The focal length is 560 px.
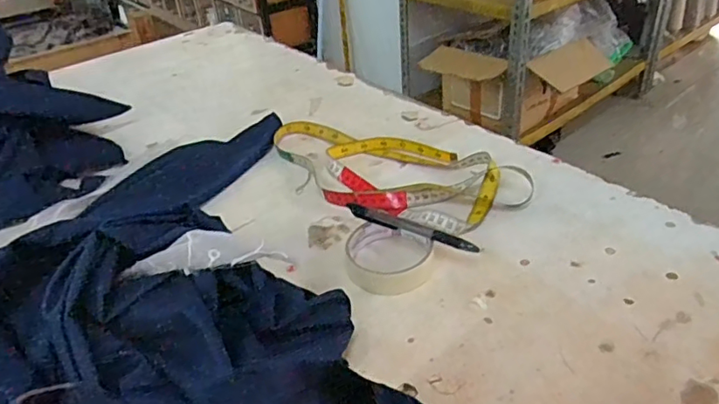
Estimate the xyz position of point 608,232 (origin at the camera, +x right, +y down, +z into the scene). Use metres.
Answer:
(0.248, 0.031, 0.539)

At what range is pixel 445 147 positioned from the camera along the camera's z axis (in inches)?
27.32

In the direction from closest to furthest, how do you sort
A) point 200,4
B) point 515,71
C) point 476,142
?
point 476,142, point 515,71, point 200,4

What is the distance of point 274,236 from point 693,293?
0.391m

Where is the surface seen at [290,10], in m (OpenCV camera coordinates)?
(-0.276, -0.778, 2.257)

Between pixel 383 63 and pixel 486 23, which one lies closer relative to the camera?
pixel 486 23

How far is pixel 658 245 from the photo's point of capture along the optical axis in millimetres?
517

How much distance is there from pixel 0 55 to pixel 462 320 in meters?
0.729

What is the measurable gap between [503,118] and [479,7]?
14.00 inches

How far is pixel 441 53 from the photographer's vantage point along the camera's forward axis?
1793 millimetres

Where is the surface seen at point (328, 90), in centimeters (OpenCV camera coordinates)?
(-4.6, -17.4, 86.6)

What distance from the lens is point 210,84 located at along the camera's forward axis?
0.913 m

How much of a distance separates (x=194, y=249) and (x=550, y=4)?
1561 mm

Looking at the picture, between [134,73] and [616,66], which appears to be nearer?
[134,73]

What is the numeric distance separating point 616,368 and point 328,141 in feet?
1.428

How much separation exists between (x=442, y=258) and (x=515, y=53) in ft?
3.983

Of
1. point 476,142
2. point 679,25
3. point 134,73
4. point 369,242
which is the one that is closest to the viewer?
point 369,242

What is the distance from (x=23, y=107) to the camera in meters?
0.736

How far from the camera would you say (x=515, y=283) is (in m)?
0.496

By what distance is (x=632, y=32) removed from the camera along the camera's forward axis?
210.1cm

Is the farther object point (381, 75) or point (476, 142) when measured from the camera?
point (381, 75)

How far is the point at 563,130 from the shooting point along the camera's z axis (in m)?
1.984

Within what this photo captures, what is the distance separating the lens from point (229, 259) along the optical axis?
0.424 metres
